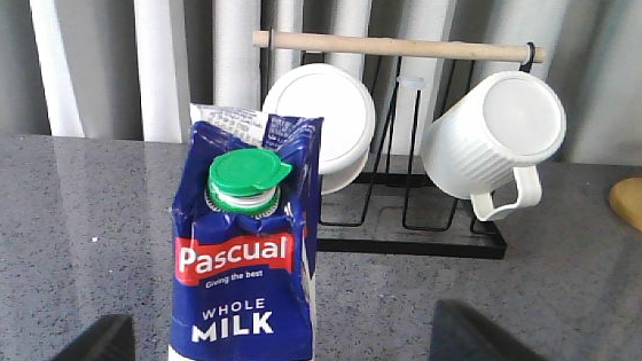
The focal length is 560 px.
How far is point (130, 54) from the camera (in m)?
0.642
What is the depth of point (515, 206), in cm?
42.5
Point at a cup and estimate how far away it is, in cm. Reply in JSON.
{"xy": [488, 142], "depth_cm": 41.5}
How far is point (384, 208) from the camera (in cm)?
56.7
